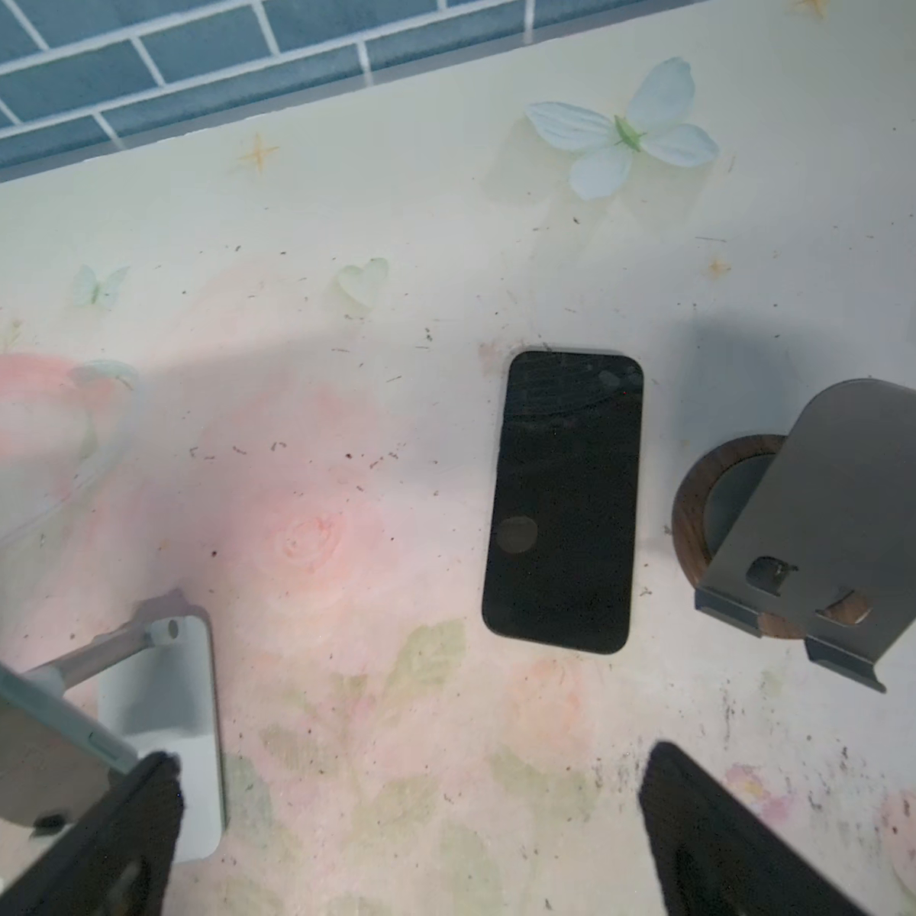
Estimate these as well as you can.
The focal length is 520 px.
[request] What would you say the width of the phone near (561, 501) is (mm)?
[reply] about 72 mm
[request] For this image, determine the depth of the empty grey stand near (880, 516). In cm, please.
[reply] about 18.9 cm
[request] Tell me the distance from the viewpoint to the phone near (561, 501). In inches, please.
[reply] about 10.7 in
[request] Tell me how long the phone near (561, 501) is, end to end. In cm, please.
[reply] about 14.8 cm
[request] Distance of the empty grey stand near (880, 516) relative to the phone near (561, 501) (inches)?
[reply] about 4.9 in
